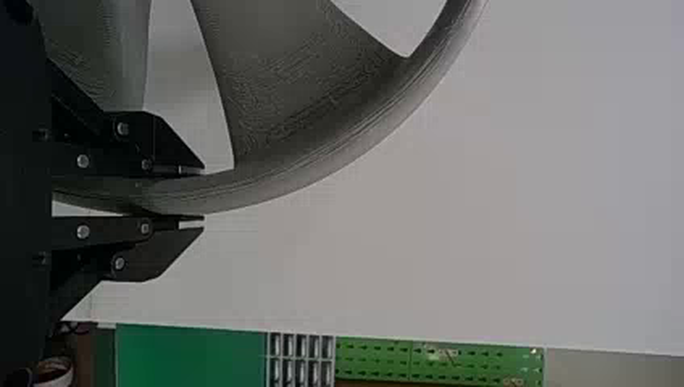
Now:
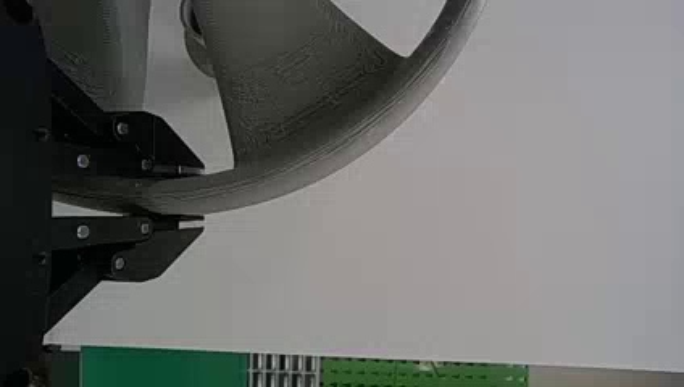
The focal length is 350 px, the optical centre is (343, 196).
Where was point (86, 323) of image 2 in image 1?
[121, 302]
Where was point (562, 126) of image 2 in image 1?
[593, 108]
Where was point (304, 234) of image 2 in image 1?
[331, 217]
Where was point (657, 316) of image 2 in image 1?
out of view
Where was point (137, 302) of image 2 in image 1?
[169, 282]
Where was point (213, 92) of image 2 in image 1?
hidden
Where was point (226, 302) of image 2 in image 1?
[255, 283]
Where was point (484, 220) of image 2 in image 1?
[512, 203]
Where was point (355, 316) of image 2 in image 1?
[382, 298]
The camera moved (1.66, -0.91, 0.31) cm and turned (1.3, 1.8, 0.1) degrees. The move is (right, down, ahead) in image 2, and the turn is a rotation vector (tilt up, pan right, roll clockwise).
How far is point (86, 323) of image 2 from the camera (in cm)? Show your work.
In image 1: (121, 302)
Lens distortion: small
With the camera's turn undone = (121, 302) rotated by (-1.3, -1.8, -0.1) degrees = (104, 313)
Parallax in x = 104 - 86 = 18 px
Pixels from centre = 104 - 343 = -239 px
Depth = (focal length × move right - pixels from centre × move ahead) / parallax = (350 × 1.66 - (-239) × 0.31) / 18 = (581 - (-74.09)) / 18 = 655.09 / 18 = 36.4 cm
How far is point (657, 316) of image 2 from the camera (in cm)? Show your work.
In image 1: out of view, so can't triangulate
Depth by eye ≈ 36.2 cm
